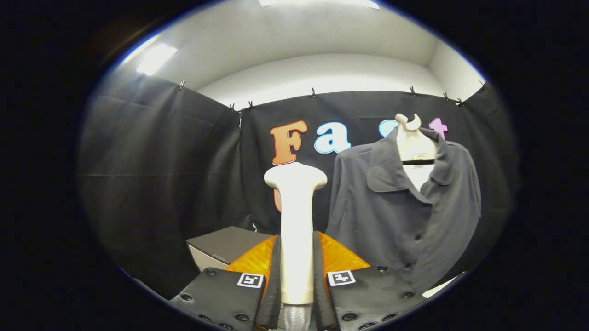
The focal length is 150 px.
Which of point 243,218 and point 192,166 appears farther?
point 243,218

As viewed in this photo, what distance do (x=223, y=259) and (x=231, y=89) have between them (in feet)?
8.184

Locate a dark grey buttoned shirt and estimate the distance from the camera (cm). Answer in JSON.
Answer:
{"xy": [405, 211], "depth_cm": 25.7}

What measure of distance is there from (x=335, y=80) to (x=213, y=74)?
6.965 feet

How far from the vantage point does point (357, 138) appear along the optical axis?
91.1 centimetres

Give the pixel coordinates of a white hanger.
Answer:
[414,138]

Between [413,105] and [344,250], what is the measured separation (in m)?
1.315

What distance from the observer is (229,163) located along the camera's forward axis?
103.6cm

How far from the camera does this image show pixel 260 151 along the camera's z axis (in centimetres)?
110.3

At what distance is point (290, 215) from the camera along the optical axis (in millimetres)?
138

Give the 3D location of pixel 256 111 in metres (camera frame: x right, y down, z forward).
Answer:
(-0.361, -0.598, 1.192)

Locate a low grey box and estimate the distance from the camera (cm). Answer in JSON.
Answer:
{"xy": [221, 248], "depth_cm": 44.6}

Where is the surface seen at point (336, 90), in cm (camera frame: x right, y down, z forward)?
(35.7, -85.5, 116.3)

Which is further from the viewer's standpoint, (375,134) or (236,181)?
(236,181)

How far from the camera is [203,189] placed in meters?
0.801

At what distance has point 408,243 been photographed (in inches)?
9.12

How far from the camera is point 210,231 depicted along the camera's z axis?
2.550ft

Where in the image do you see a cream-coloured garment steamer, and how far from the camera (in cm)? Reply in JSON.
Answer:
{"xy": [296, 220], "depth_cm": 13.3}

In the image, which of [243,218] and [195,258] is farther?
[243,218]

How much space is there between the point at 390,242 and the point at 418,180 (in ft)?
0.561

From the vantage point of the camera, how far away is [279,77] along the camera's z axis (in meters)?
1.685
